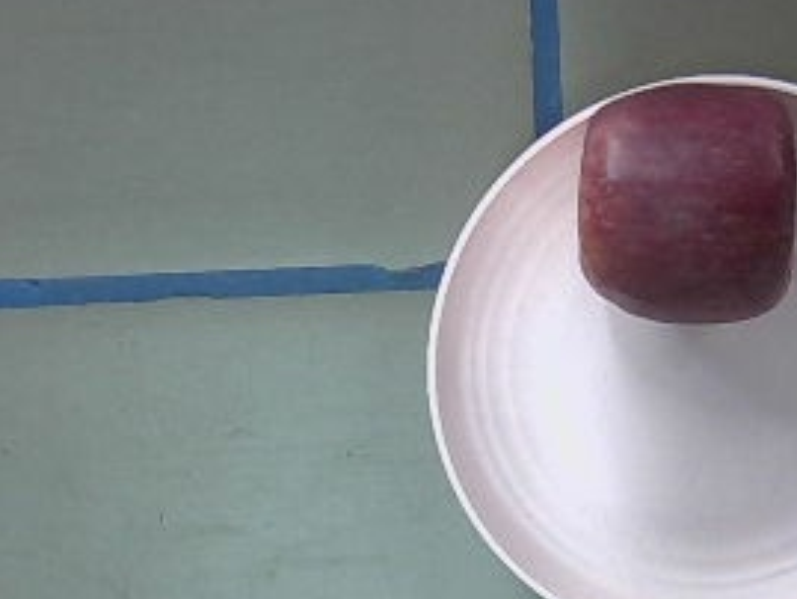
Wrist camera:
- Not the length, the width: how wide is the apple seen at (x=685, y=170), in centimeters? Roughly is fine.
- It's about 6 centimeters across.
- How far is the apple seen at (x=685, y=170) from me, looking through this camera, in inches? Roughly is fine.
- Roughly 16 inches from the viewpoint.
